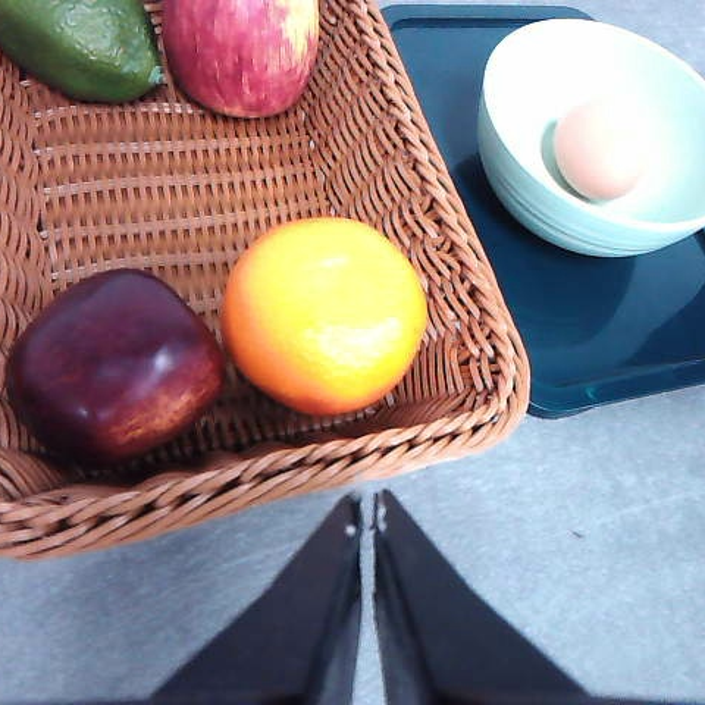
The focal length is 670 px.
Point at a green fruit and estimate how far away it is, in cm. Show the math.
Location: (85, 47)
Edge pixels: (3, 51), (156, 51)
Apparent span = 156 - 3 = 153 px
Actual span ≈ 6.8 cm
Distance = focal length · actual span / apparent span = 670 · 6.8 / 153 = 29.8 cm
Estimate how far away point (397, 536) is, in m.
0.10
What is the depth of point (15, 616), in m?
0.23
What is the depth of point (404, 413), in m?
0.27
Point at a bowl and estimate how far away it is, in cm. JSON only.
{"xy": [555, 65], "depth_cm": 37.4}
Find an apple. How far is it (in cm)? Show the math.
Location: (115, 367)
Edge pixels: (40, 439), (184, 303)
Apparent span = √((184 - 40)² + (439 - 303)²) = 198 px
Actual span ≈ 6.2 cm
Distance = focal length · actual span / apparent span = 670 · 6.2 / 198 = 21.0 cm
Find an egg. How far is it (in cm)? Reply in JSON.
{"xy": [601, 150], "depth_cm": 35.9}
